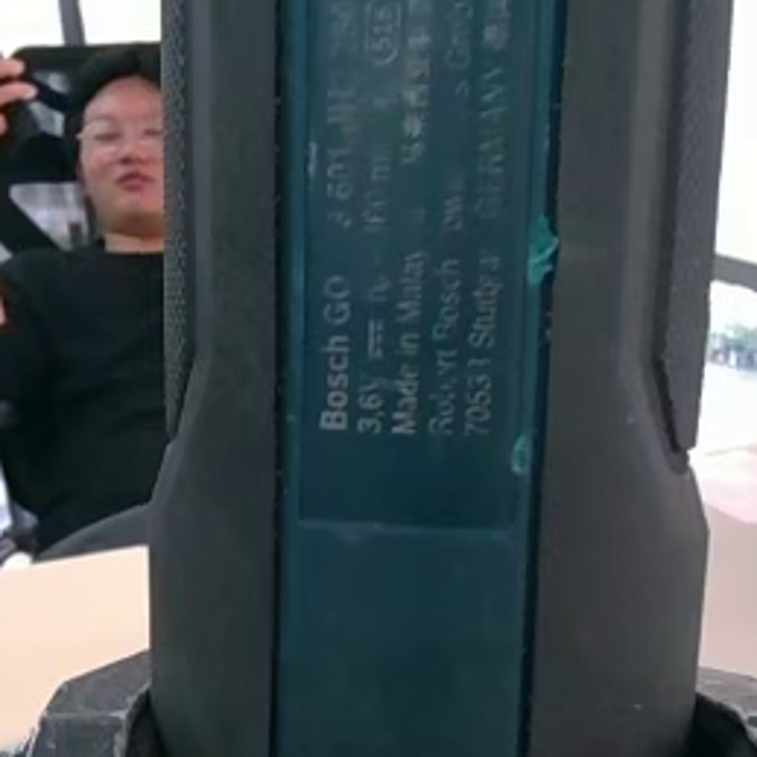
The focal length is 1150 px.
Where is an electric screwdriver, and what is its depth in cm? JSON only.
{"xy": [448, 74], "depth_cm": 6.0}
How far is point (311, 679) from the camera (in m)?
0.07
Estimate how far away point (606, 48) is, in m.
0.06
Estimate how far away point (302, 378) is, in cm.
6.5
